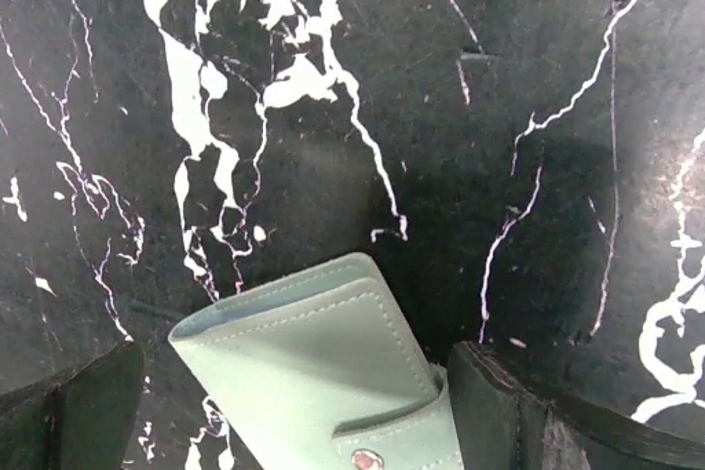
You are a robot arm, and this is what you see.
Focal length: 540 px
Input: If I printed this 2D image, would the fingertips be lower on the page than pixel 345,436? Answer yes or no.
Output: no
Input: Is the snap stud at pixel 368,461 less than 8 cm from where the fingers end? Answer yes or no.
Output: yes
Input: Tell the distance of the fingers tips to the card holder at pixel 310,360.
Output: 0.2 in
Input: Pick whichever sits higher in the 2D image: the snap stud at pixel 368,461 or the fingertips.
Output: the fingertips
